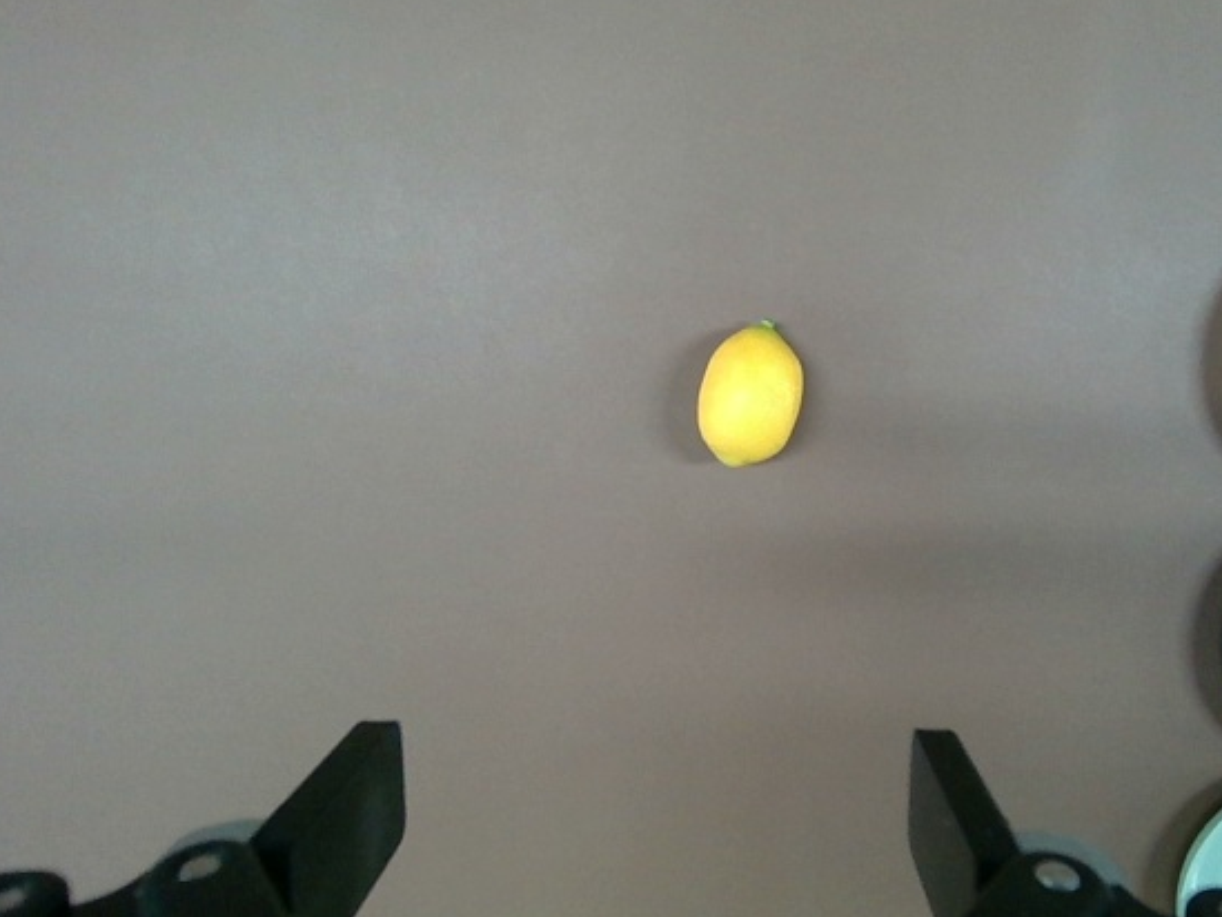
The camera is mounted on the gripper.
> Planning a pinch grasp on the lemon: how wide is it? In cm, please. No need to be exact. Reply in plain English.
Close to 6 cm.
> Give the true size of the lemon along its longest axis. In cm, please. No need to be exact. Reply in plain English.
I make the lemon about 9 cm.
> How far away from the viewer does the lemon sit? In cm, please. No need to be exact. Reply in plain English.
Maybe 52 cm.
